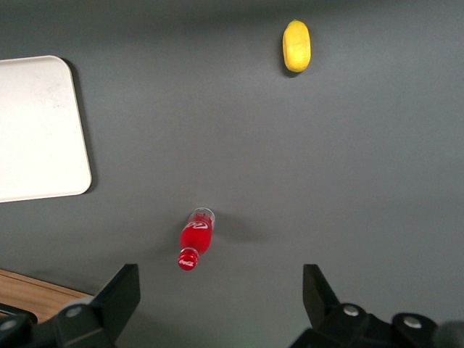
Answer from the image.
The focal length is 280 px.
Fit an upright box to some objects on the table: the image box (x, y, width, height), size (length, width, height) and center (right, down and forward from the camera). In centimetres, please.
1. red soda bottle: [178, 207, 37, 63]; [4.8, 4.1, 18.6]; [-5.8, 10.0, 49.6] cm

